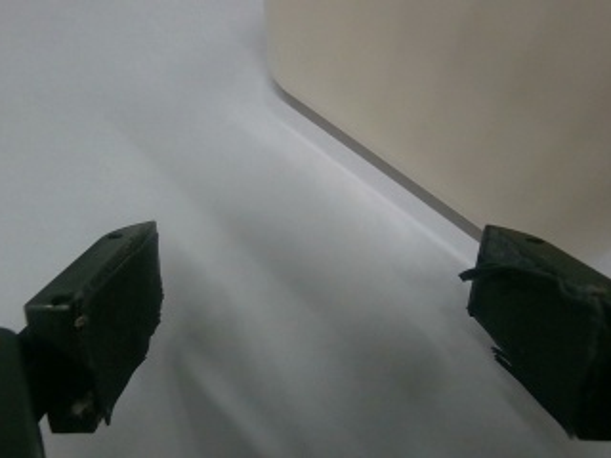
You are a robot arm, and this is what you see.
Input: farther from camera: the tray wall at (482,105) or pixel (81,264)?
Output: The tray wall at (482,105), I'd say.
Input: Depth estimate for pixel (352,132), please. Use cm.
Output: About 14.3 cm from the camera.
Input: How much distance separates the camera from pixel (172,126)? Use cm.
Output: The camera is 15.2 cm from pixel (172,126).
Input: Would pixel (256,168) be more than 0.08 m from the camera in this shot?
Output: yes
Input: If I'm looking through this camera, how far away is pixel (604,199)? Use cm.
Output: Around 9.5 cm.
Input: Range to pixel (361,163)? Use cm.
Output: 15.2 cm.
